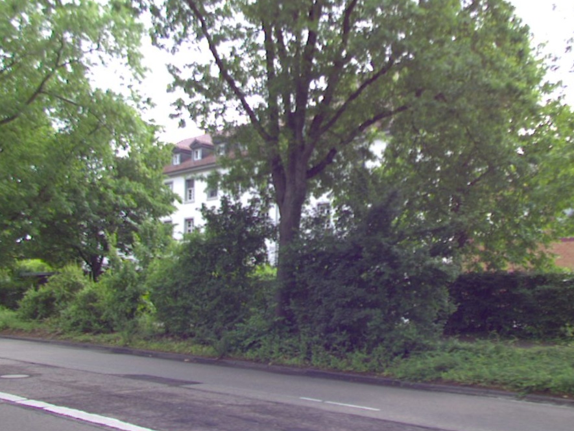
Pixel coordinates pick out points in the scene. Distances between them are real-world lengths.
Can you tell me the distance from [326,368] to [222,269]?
6398mm

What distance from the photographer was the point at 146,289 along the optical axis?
1964cm

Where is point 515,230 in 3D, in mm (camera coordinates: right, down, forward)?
(7271, 472, 20322)

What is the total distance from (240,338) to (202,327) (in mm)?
1572

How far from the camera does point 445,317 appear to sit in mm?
12642

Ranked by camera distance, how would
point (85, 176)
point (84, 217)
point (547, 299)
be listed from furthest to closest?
point (84, 217), point (85, 176), point (547, 299)

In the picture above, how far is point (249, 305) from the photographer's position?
620 inches

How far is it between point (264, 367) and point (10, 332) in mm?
12946

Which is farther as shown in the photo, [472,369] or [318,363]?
[318,363]

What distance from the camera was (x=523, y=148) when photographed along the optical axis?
19.1 meters

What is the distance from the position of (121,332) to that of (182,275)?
9.99ft

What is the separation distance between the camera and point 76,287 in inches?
894

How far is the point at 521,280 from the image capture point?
1904 centimetres

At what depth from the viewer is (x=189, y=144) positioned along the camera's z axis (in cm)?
6522

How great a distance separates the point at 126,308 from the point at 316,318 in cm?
744

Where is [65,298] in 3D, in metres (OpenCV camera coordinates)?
(-8.15, 3.02, 24.06)

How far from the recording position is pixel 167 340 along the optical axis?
1710 centimetres

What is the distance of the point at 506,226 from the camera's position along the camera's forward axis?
20.3m

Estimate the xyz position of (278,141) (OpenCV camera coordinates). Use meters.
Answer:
(-0.18, -1.68, 15.39)

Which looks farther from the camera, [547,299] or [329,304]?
[547,299]

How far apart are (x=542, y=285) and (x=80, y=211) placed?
26.9 meters

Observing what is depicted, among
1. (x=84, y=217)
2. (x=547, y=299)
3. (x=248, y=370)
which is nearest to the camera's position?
(x=248, y=370)

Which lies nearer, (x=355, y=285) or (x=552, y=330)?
(x=355, y=285)
